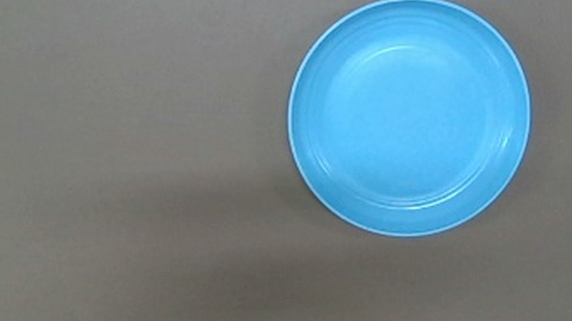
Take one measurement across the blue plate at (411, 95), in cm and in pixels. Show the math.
True size ≈ 19.5 cm
Edges: (289, 116), (528, 116)
Size in pixels = 528 - 289 = 239 px
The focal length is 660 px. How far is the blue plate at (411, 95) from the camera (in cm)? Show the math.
Distance from the camera = focal length × true size / size in pixels = 660 × 19.5 / 239 = 53.8 cm
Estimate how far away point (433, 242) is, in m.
0.577
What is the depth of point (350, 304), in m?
0.586
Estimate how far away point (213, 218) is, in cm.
57.4
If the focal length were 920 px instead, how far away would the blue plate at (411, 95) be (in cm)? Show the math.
Distance from the camera = focal length × true size / size in pixels = 920 × 19.5 / 239 = 75.1 cm
